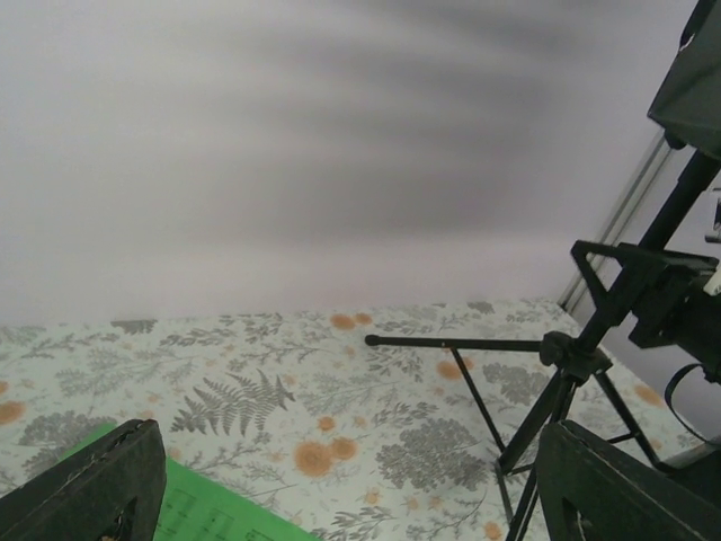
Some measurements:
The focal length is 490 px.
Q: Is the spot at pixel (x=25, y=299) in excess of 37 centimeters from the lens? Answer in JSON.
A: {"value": true}
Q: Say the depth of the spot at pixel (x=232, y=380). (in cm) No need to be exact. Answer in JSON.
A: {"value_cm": 62}
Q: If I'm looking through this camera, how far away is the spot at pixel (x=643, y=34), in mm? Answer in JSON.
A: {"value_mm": 728}
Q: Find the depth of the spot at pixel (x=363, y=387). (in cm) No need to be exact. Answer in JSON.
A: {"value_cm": 67}
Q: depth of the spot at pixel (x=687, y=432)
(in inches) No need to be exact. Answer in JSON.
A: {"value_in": 31}
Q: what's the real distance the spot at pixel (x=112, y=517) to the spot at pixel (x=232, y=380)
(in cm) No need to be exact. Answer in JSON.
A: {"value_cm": 57}
